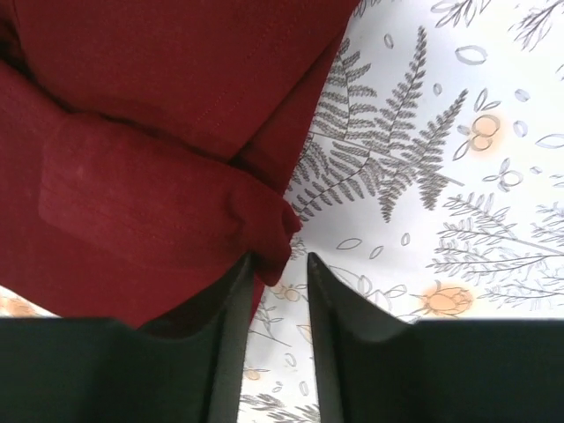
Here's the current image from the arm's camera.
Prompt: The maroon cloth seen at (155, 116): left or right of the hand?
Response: Horizontally, the maroon cloth seen at (155, 116) is offset from the gripper to the left.

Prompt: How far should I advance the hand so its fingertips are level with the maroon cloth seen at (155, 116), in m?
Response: Moving straight along its axis, the tool tip reaches the level of the maroon cloth seen at (155, 116) after 0.056 m.

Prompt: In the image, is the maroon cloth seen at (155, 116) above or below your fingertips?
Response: The maroon cloth seen at (155, 116) appears above the fingertips in the image.

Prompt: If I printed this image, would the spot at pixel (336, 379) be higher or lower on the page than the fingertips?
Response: In the image, the spot at pixel (336, 379) appears lower than the fingertips.

